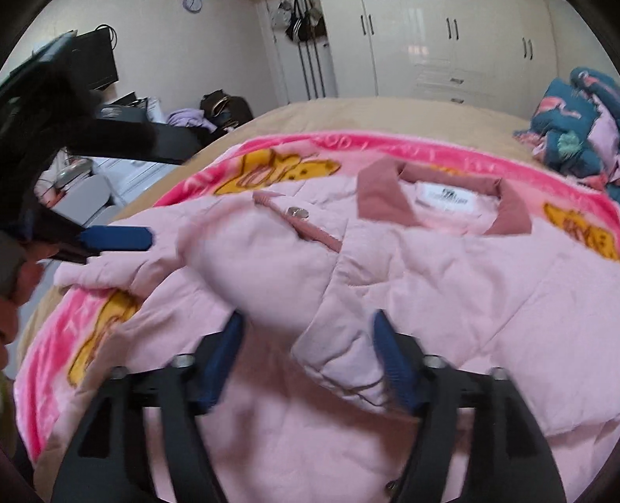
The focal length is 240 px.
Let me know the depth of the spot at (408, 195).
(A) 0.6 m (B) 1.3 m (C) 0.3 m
(C) 0.3 m
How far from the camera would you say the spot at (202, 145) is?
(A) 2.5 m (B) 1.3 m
(B) 1.3 m
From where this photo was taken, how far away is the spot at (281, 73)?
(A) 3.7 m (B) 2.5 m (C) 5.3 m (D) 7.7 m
(B) 2.5 m
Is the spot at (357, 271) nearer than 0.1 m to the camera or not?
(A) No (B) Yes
(A) No
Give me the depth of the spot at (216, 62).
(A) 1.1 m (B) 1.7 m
(B) 1.7 m
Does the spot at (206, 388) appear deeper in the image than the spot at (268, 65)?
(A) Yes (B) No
(B) No
